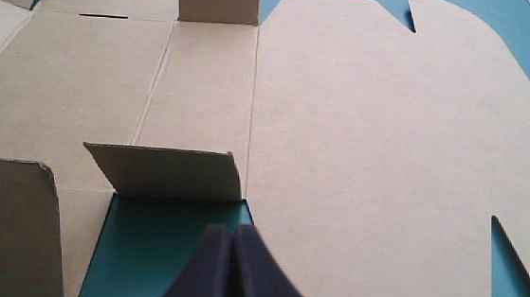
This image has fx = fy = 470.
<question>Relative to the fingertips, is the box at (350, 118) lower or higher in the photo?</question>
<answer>Higher.</answer>
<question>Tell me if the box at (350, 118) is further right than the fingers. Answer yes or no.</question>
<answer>Yes.</answer>
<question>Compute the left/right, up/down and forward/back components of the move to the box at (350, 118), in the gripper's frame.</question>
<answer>11.2 cm right / 6.4 cm down / 30.4 cm forward.</answer>
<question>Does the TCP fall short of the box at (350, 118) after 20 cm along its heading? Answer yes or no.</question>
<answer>Yes.</answer>
